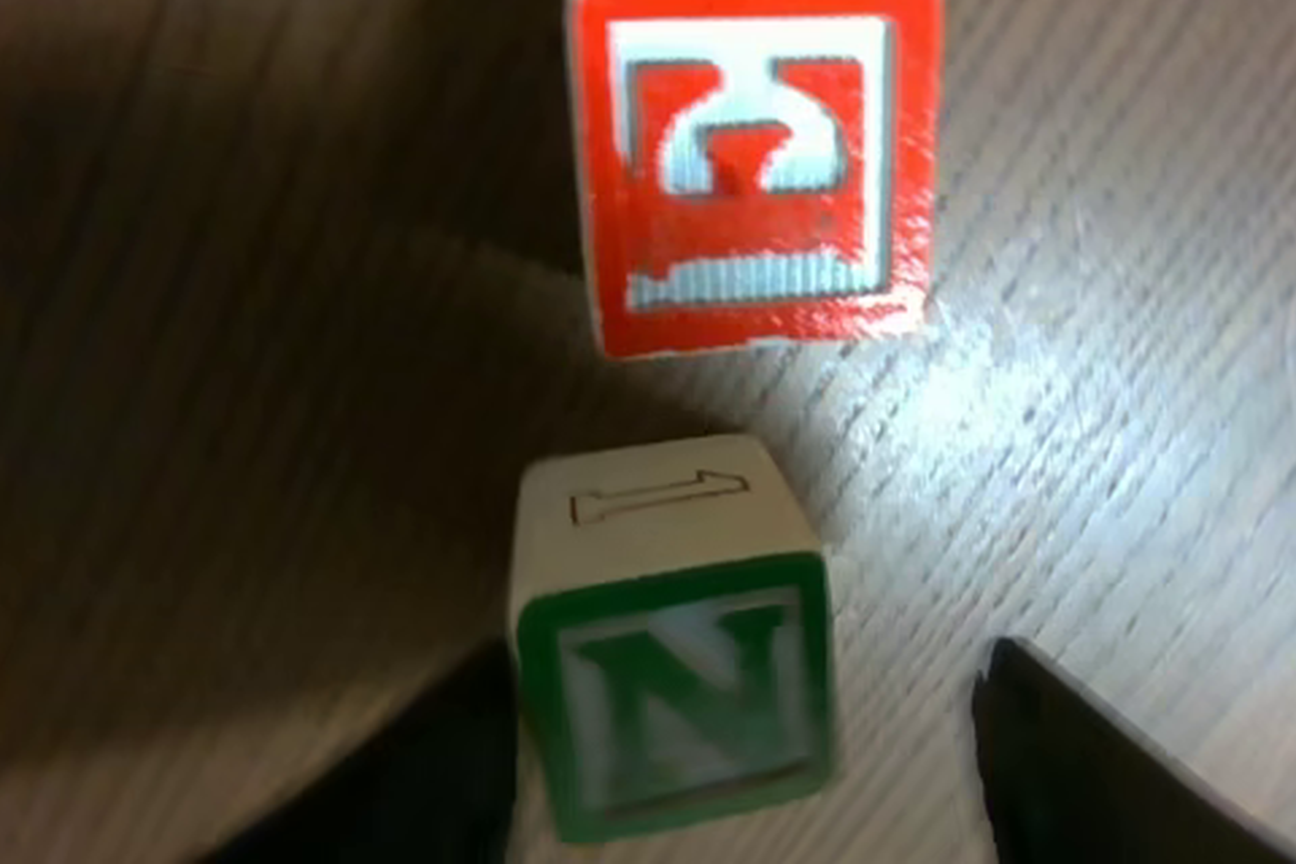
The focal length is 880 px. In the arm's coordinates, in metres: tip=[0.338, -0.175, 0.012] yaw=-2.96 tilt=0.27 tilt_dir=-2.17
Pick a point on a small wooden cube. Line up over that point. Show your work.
Small wooden cube: pixel (670, 603)
Going straight down, the gripper lands at: (732, 688)
Gap right in the image ≈ -0.008 m
Gap up in the image ≈ 0.017 m
Image right, in the arm's axes = (cos(yaw), sin(yaw)) = (cos(-2.96), sin(-2.96)) = (-0.984, -0.181)
Image up, in the arm's axes = (-sin(yaw), cos(yaw)) = (0.181, -0.984)
Move = gap right × image right + gap up × image up = -0.008 × (-0.984, -0.181) + 0.017 × (0.181, -0.984) = (0.011, -0.015) m
Target = tip + move = (0.338, -0.175) + (0.011, -0.015) = (0.349, -0.190) m
Length of the move = √(0.011² + (-0.015)²) = 0.019 m
Lined up to begin with (within 0.02 m)? 0.019 < 0.02, so yes
